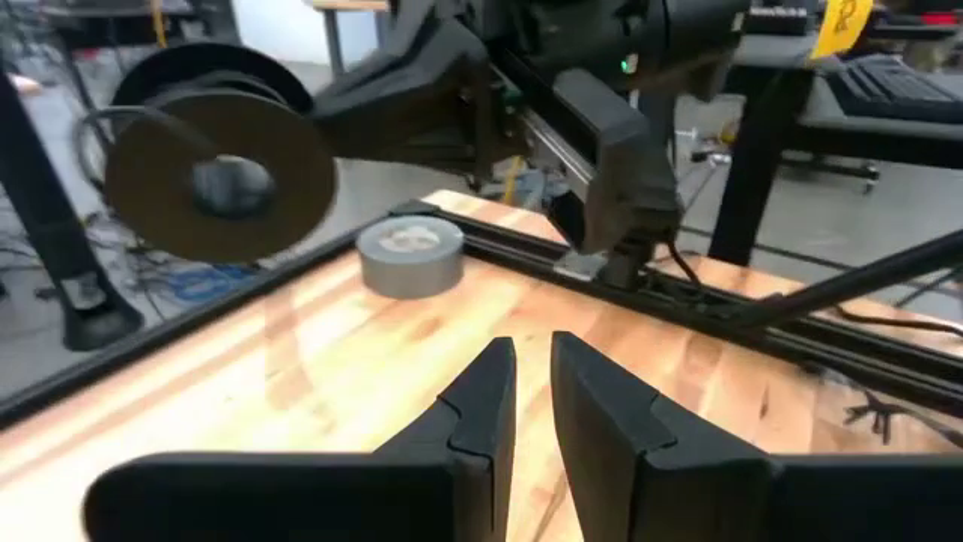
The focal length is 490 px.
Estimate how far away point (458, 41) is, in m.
0.18
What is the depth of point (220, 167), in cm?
16.1
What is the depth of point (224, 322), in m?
0.58
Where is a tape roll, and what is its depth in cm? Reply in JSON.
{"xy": [410, 247], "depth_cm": 64.5}
